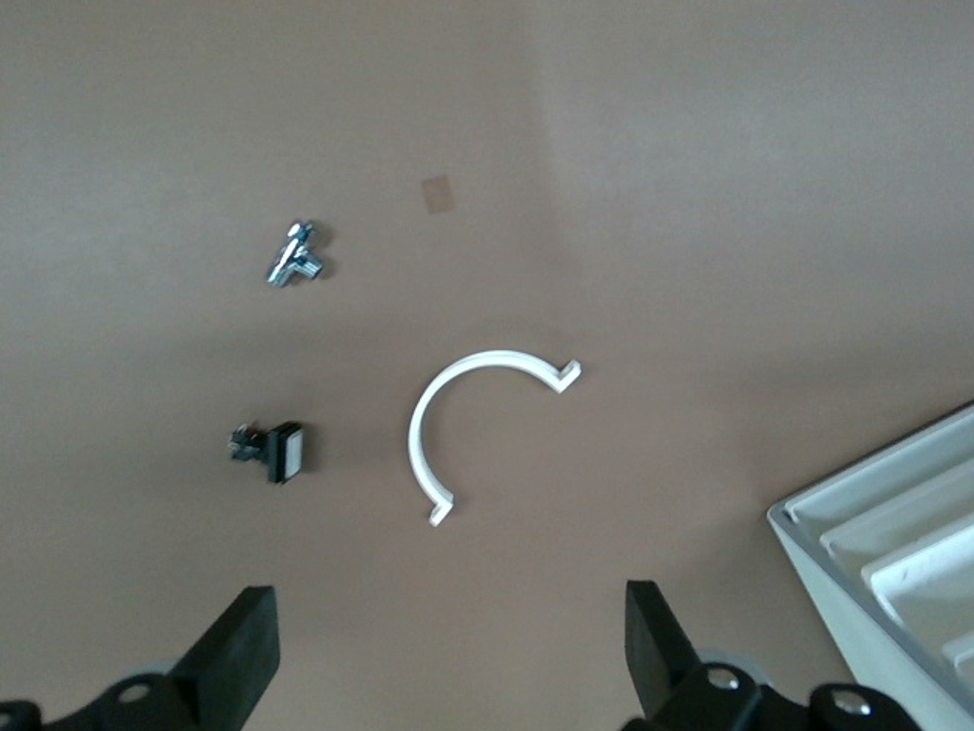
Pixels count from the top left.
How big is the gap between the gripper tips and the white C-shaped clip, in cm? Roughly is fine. 37
